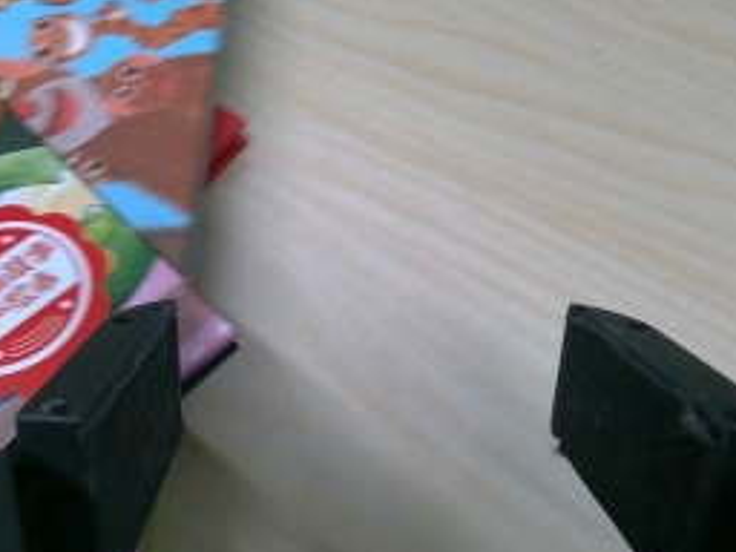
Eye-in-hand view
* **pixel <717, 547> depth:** 0.070m.
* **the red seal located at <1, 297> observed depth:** 0.109m.
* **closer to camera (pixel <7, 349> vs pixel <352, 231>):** Pixel <7, 349>.
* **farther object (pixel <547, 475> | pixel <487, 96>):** Pixel <487, 96>.
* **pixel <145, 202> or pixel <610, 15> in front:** Pixel <145, 202>.
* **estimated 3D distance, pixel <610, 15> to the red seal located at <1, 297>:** 0.202m.
